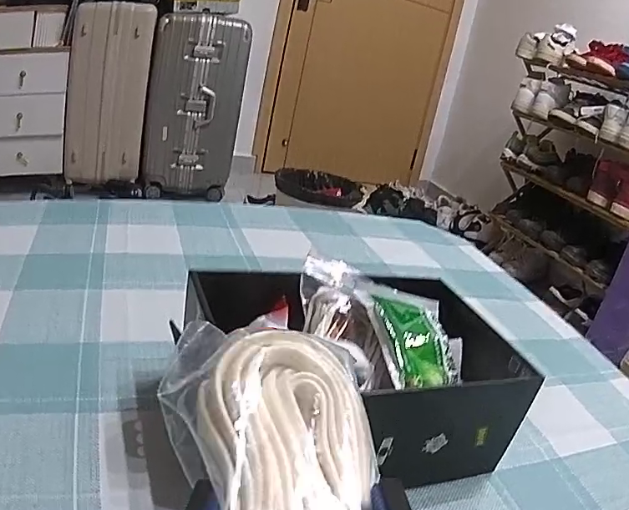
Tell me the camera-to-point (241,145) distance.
approx. 246 centimeters

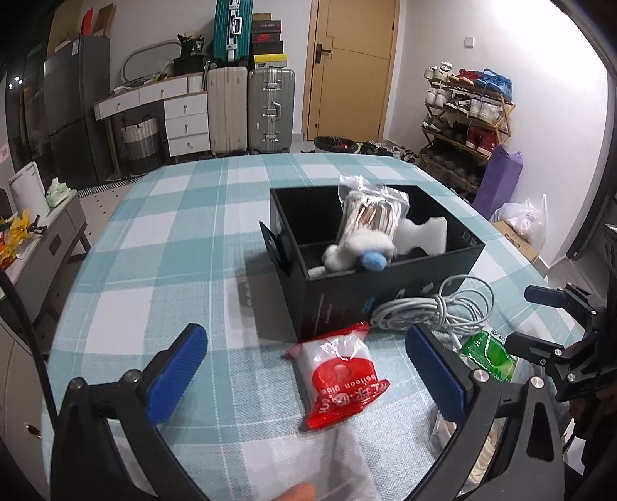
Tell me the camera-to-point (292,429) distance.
approx. 12 centimeters

